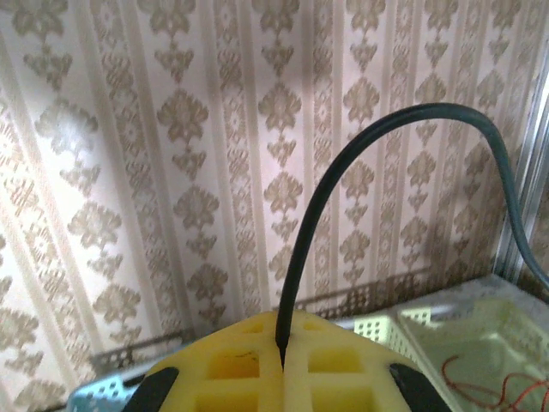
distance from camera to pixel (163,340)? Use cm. 56.6 centimeters
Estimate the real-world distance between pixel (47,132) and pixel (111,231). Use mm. 151 millimeters
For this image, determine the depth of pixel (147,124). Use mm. 443 millimeters
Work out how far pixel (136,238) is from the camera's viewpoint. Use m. 0.490 meters
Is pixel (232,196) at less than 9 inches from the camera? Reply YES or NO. NO
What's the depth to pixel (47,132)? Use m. 0.406 meters
